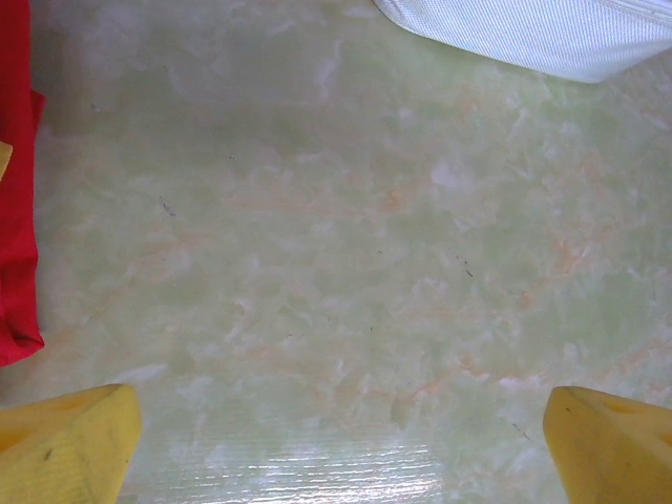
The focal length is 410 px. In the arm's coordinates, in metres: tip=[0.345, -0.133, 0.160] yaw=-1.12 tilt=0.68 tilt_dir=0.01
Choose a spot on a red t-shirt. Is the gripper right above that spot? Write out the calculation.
Red t-shirt: pixel (15, 189)
Going straight down, the gripper lands at: (256, 326)
Offset right in the picture ≈ -0.107 m
Offset up in the picture ≈ 0.061 m
Picture right, in the arm's axes = (cos(yaw), sin(yaw)) = (cos(-1.12), sin(-1.12)) = (0.436, -0.900)
Picture up, in the arm's axes = (-sin(yaw), cos(yaw)) = (0.900, 0.436)
Move = offset right × picture right + offset up × picture up = -0.107 × (0.436, -0.900) + 0.061 × (0.900, 0.436) = (0.008, 0.123) m
Goal = tip + move = (0.345, -0.133) + (0.008, 0.123) = (0.353, -0.010) m
Length of the move = √(0.008² + 0.123²) = 0.123 m
Lined up (within 0.02 m)? 0.123 ≥ 0.02, so no
